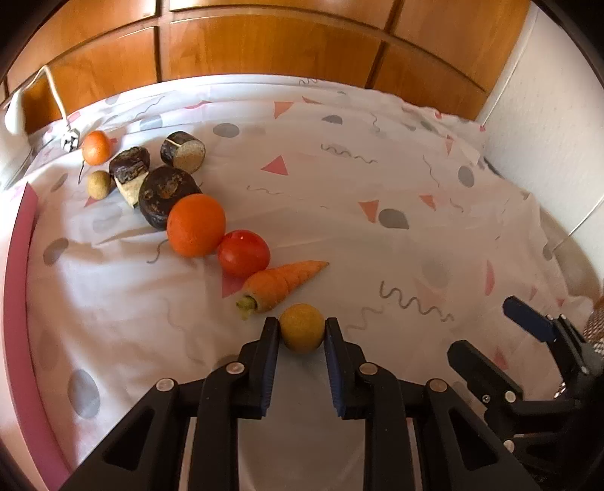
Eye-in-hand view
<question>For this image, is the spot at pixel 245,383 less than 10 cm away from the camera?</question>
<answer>yes</answer>
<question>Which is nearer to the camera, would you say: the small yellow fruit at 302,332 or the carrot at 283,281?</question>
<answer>small yellow fruit</answer>
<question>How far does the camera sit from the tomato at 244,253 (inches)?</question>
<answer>5.0</answer>
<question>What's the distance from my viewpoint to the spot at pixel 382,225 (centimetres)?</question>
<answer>18.7</answer>
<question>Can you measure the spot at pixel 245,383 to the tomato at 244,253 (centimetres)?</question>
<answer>7.4</answer>
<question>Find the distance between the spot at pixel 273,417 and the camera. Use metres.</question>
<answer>0.100</answer>
